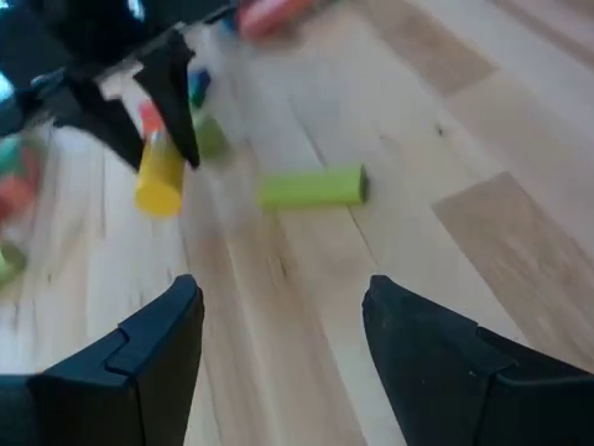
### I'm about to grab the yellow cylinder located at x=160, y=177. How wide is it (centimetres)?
Approximately 2.8 cm

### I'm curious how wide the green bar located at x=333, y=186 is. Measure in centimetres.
Approximately 2.2 cm

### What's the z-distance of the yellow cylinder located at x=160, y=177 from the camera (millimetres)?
Approximately 255 mm

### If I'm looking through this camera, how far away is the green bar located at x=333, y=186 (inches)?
Approximately 10.3 in

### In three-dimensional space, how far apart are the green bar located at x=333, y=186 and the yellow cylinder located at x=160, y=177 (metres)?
Approximately 0.112 m

